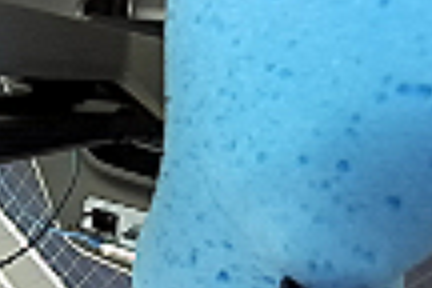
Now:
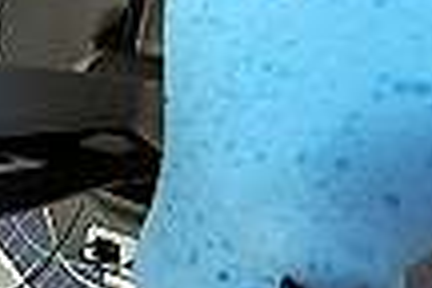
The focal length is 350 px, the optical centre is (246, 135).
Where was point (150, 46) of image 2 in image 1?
[142, 10]
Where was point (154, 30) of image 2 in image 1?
out of view
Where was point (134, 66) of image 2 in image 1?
[122, 30]
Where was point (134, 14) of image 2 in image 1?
out of view
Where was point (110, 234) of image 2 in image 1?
[101, 201]
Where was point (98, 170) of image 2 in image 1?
[83, 130]
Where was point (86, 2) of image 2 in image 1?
out of view
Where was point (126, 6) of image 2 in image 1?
out of view
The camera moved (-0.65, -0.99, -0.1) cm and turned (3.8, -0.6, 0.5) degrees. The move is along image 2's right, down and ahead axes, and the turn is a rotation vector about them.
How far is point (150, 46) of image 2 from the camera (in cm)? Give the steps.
In image 1: (142, 10)
Lens distortion: small
With the camera's turn undone = (142, 10) rotated by (-3.8, 0.6, -0.5) degrees = (147, 37)
Parallax in y = 37 - 46 = -9 px, too small to triangulate
Depth ≈ 45.5 cm
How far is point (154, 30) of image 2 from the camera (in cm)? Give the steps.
In image 1: out of view, so can't triangulate
Depth ≈ 44.7 cm
